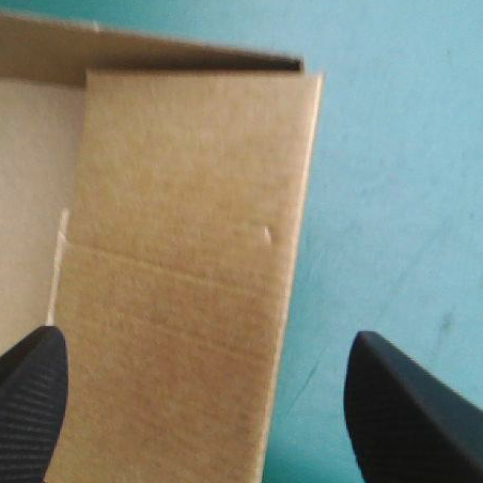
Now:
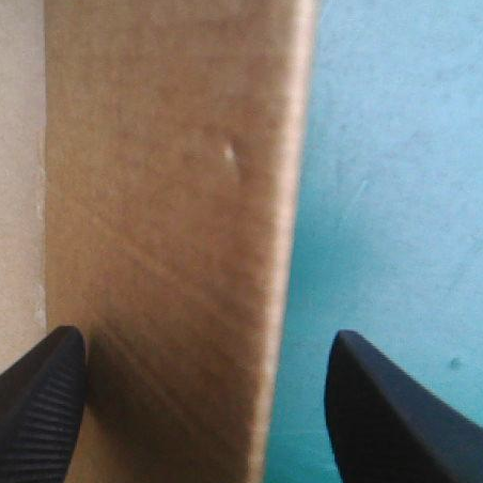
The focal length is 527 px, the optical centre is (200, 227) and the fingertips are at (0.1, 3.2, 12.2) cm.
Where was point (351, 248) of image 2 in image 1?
[318, 289]
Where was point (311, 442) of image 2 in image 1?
[296, 424]
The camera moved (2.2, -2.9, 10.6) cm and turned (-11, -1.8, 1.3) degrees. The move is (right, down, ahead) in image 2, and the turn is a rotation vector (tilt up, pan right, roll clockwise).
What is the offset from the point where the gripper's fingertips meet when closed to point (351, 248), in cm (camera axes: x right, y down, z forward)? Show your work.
In image 1: (318, 289)
Lens distortion: small
With the camera's turn undone = (318, 289) rotated by (11, 1.8, -1.3) degrees = (335, 185)
Disparity in y = 185 − 248 = -63 px
Pixels from centre = 185 − 227 = -42 px
Depth = (focal length × move down − pixels from centre × move ahead) ÷ disparity = (527 × (-2.9) − (-42) × 10.6) ÷ (-63) = (-1528.3 − (-445.2)) ÷ (-63) = -1083.1 ÷ (-63) = 17.2 cm
Right of the camera = (x − centre x) × depth ÷ focal length = (351 − 200) × 17.2 ÷ 527 = 4.9 cm
Down from the camera = (y − centre y) × depth ÷ focal length = (248 − 227) × 17.2 ÷ 527 = 0.7 cm
From the fingertips = (right, down, depth) − fingertips = (4.9, 0.7, 17.2) − (0.1, 3.2, 12.2) = (4.8, -2.5, 5.0) cm
Between the fingers? no
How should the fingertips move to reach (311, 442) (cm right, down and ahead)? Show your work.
In image 1: (296, 424)
Lens distortion: small
With the camera's turn undone = (296, 424) rotated by (11, 1.8, -1.3) degrees = (311, 314)
Disparity in y = 314 − 442 = -128 px
Pixels from centre = 314 − 227 = 87 px
Depth = (focal length × move down − pixels from centre × move ahead) ÷ disparity = (527 × (-2.9) − 87 × 10.6) ÷ (-128) = (-1528.3 − 922.2) ÷ (-128) = -2450.5 ÷ (-128) = 19.1 cm
Right of the camera = (x − centre x) × depth ÷ focal length = (311 − 200) × 19.1 ÷ 527 = 4.0 cm
Down from the camera = (y − centre y) × depth ÷ focal length = (442 − 227) × 19.1 ÷ 527 = 7.8 cm
From the fingertips = (right, down, depth) − fingertips = (4.0, 7.8, 19.1) − (0.1, 3.2, 12.2) = (3.9, 4.6, 6.9) cm
Between the fingers? no
